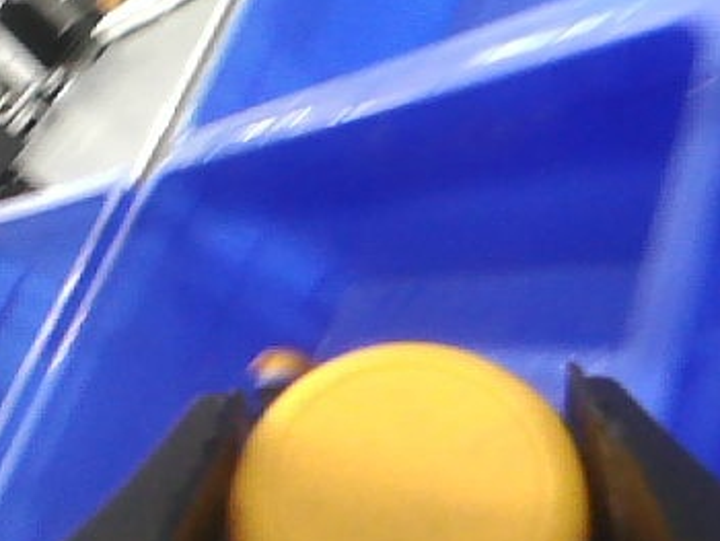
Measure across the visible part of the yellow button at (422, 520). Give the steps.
Actual span ≈ 3.5 cm
Endpoints: (231, 520), (587, 520)
Span in the image = 587 - 231 = 356 px
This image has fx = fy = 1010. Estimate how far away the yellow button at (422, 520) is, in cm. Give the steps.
Depth = focal length * actual span / span in the image = 1010 * 3.5 / 356 = 9.9 cm
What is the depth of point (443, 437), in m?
0.105
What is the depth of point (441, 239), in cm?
57.0
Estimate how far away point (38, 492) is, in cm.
56.2
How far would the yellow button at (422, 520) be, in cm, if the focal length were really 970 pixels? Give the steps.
Depth = focal length * actual span / span in the image = 970 * 3.5 / 356 = 9.5 cm
